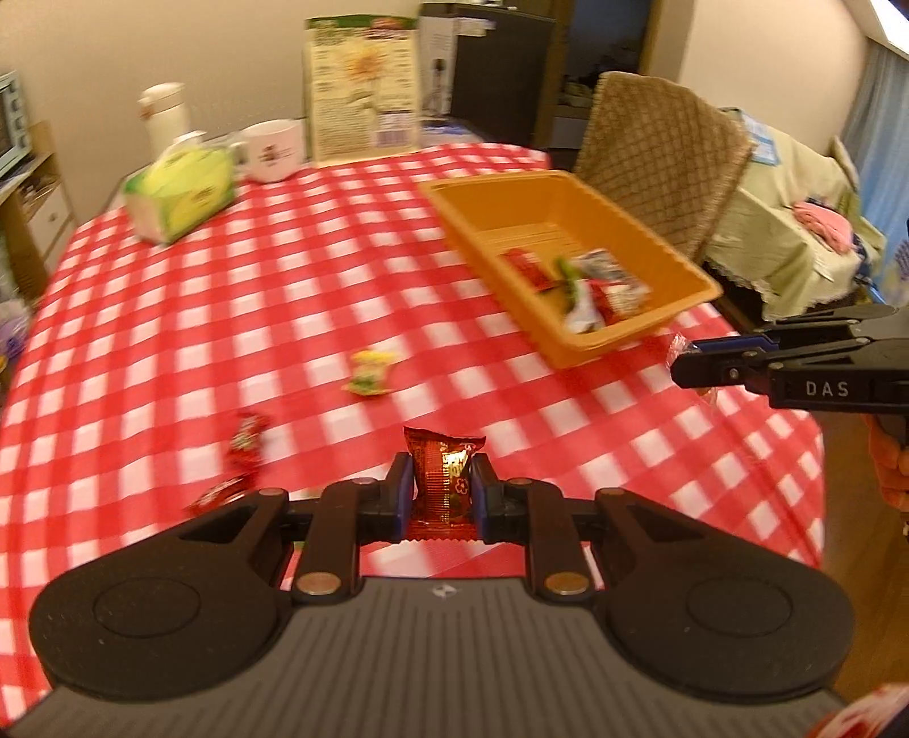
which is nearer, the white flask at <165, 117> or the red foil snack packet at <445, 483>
red foil snack packet

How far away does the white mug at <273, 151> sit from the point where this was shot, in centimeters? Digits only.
53

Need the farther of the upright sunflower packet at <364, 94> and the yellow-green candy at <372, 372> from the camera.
upright sunflower packet

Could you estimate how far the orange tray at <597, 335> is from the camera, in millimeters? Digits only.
295

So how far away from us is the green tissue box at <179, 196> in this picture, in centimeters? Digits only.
43

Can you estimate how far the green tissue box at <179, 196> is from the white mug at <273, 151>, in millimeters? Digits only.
169

